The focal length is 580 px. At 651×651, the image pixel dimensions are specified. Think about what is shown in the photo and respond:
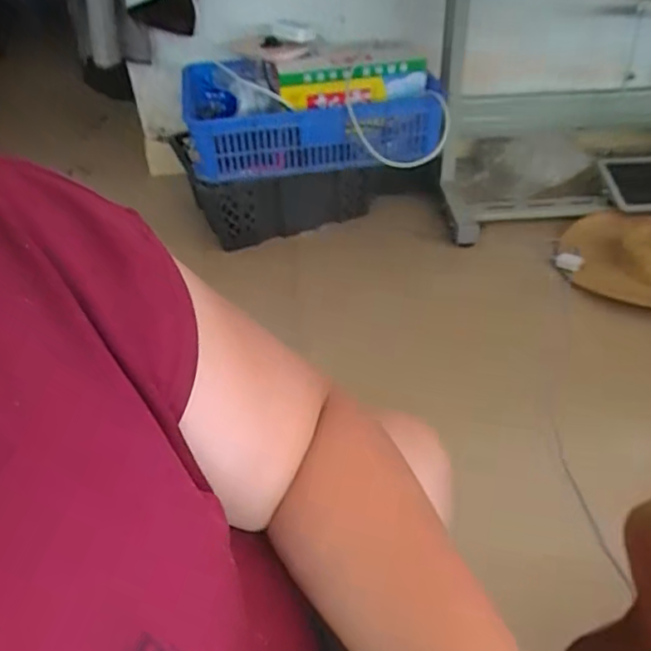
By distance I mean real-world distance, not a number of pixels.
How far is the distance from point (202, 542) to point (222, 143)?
118.1 cm

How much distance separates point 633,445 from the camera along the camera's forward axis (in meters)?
1.311

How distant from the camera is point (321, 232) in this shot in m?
1.490

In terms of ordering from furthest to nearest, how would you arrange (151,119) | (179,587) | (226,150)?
(151,119) > (226,150) > (179,587)

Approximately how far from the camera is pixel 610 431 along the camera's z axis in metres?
1.355

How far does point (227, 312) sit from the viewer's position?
0.313 metres

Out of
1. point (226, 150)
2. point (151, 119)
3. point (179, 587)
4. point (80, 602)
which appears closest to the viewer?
point (80, 602)

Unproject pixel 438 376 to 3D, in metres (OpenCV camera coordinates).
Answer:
(0.310, 0.141, 1.599)

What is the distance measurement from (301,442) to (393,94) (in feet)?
4.290

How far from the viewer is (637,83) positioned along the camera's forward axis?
1.636 metres

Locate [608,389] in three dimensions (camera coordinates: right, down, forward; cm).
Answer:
(66.1, 14.9, 135.7)

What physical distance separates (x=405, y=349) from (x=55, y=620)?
1.453m

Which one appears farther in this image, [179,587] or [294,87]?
[294,87]

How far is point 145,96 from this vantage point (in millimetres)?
1539

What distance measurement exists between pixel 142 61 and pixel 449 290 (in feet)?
3.236

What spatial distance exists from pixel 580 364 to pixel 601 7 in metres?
0.936

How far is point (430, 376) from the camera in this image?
160.8 centimetres

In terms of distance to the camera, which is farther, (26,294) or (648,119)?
(648,119)

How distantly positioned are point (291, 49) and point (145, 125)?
48.5cm

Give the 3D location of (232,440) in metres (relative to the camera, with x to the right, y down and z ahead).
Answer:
(-0.044, 0.055, 0.276)

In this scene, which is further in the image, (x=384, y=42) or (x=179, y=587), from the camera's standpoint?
(x=384, y=42)

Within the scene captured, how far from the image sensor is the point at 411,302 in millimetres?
1550

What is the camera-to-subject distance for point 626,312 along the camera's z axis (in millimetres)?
1301
